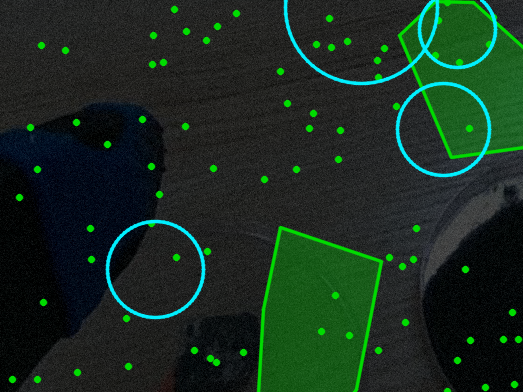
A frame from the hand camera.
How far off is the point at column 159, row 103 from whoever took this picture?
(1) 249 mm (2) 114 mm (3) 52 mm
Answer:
(1) 249 mm
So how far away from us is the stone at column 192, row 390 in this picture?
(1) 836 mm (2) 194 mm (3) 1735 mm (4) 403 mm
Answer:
(2) 194 mm
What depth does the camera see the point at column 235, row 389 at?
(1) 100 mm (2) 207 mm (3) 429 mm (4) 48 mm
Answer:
(2) 207 mm
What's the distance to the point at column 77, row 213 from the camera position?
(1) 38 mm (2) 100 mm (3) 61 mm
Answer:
(2) 100 mm
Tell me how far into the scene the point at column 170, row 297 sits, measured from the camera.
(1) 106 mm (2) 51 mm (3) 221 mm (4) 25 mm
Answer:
(3) 221 mm
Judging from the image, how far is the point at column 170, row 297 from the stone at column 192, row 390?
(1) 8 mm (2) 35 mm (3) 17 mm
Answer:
(2) 35 mm
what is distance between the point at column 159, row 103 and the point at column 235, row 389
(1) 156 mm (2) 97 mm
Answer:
(2) 97 mm
